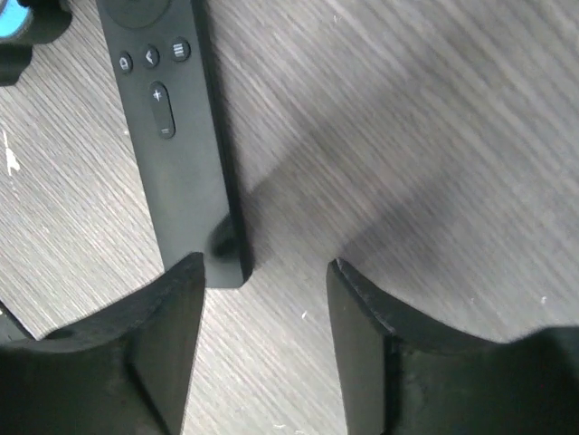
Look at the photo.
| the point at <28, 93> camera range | 17cm |
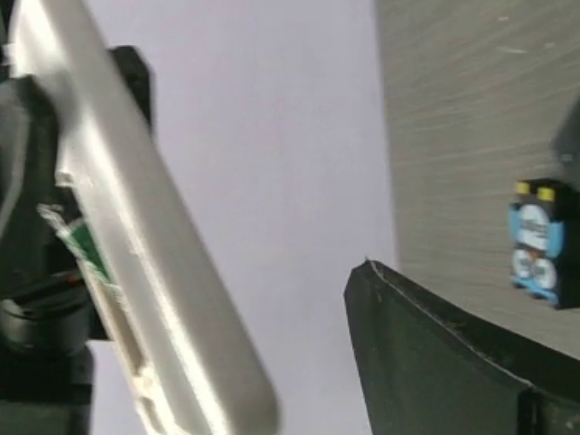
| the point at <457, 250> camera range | 57cm |
